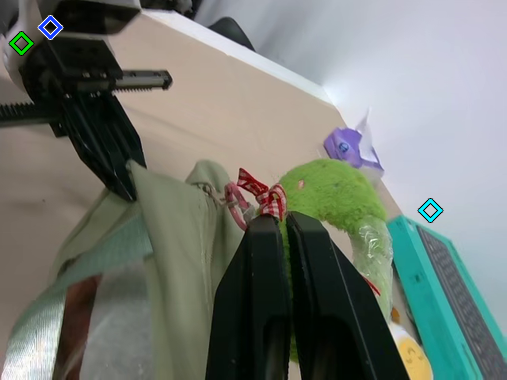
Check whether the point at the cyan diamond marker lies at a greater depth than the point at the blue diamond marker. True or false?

true

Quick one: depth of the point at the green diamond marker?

roughly 17.2 cm

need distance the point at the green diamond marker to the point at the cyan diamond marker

roughly 74.4 cm

